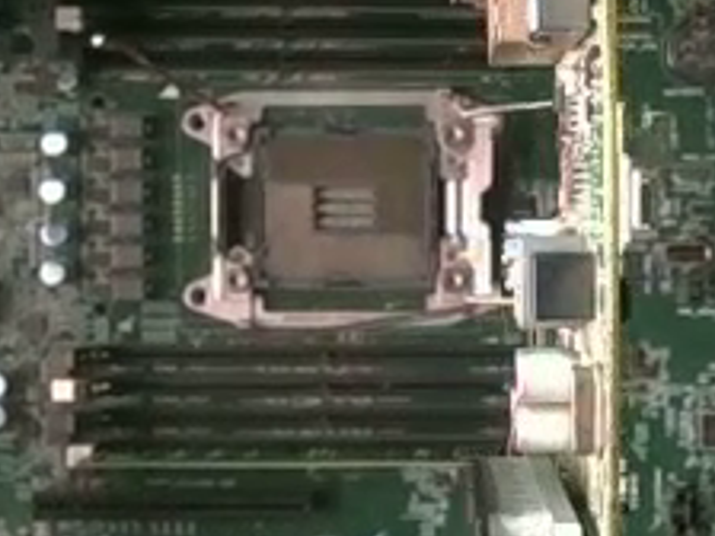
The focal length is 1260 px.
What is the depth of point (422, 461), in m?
0.41
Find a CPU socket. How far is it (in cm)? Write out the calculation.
Position in the image: (343, 189)
Edge pixels: (212, 208), (480, 208)
Size in pixels = 480 - 212 = 268 px
Actual size ≈ 8.6 cm
Distance from the camera = focal length × actual size / size in pixels = 1260 × 8.6 / 268 = 40.4 cm
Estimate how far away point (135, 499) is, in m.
0.41
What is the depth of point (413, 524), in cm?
41.0
